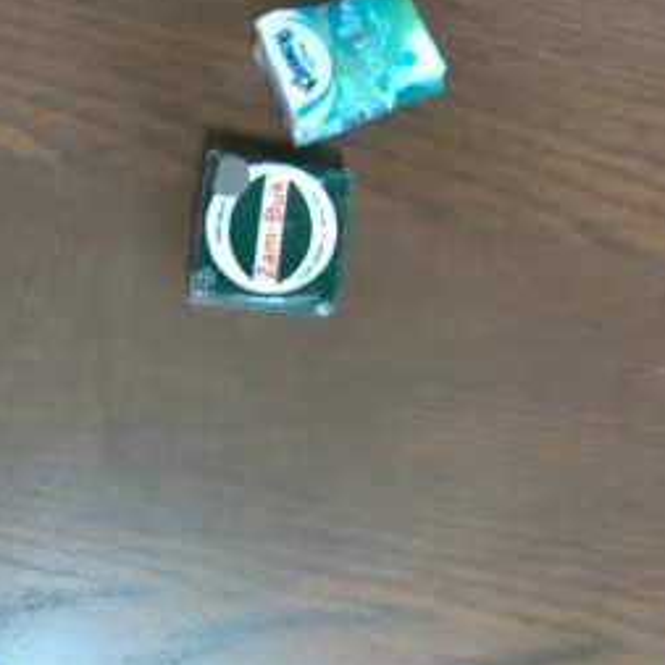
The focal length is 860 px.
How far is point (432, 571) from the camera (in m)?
0.38
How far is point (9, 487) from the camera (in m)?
0.37
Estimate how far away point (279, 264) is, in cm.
36.1
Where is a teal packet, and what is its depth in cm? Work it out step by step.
Pixel: (353, 64)
Edges: (272, 86), (422, 24)
Size in pixels = √((422 - 272)² + (86 - 24)²) = 162 px
True size ≈ 7.0 cm
Depth = focal length · true size / size in pixels = 860 · 7.0 / 162 = 37.2 cm
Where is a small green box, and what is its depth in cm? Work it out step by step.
Pixel: (277, 201)
Edges: (261, 307), (279, 159)
Size in pixels = √((279 - 261)² + (307 - 159)²) = 149 px
True size ≈ 6.4 cm
Depth = focal length · true size / size in pixels = 860 · 6.4 / 149 = 36.9 cm
